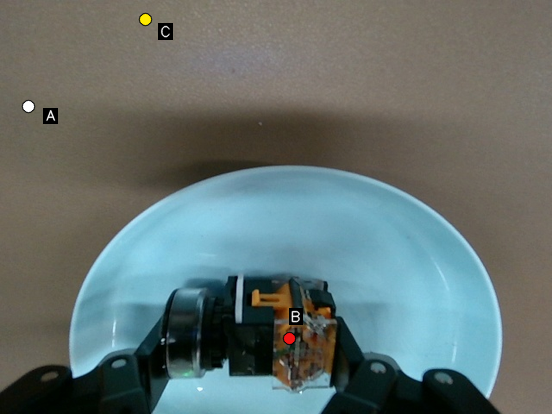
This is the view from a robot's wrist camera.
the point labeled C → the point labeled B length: 0.13 m
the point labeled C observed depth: 0.12 m
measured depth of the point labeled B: 0.13 m
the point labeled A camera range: 0.13 m
